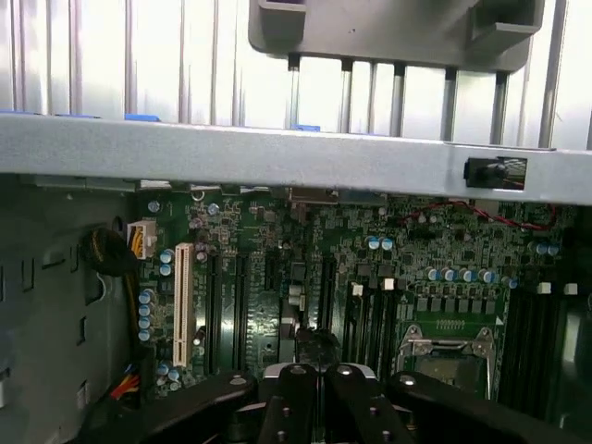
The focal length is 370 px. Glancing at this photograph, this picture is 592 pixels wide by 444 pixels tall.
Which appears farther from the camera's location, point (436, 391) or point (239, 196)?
point (239, 196)

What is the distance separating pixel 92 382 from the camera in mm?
218

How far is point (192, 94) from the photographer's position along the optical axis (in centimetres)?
26.8

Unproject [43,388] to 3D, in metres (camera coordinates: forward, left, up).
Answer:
(0.172, 0.120, -0.077)

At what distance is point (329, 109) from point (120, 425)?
0.243 m

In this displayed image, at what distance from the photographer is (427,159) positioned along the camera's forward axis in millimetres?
110

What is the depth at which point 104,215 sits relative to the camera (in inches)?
8.70

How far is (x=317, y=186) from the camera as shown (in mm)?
109

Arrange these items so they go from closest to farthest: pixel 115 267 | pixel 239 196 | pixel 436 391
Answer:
1. pixel 436 391
2. pixel 115 267
3. pixel 239 196

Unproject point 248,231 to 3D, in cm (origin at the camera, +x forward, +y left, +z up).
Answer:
(26.1, 3.3, -0.4)

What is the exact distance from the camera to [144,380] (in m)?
0.249

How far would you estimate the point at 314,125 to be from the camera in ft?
0.894

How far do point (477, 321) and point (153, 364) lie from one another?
0.794 feet

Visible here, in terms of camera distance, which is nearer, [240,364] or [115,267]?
[115,267]

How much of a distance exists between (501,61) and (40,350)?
1.130ft

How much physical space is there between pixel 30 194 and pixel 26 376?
0.081m

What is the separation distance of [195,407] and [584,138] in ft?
1.109

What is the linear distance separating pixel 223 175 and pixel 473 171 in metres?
0.076

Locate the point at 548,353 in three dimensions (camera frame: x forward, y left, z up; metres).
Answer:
(0.277, -0.194, -0.098)

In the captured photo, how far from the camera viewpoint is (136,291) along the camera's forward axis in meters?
0.258

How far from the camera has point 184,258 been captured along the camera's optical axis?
247 mm

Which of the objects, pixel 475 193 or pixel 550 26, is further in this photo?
pixel 550 26

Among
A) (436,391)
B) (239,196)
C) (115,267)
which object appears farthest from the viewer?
(239,196)
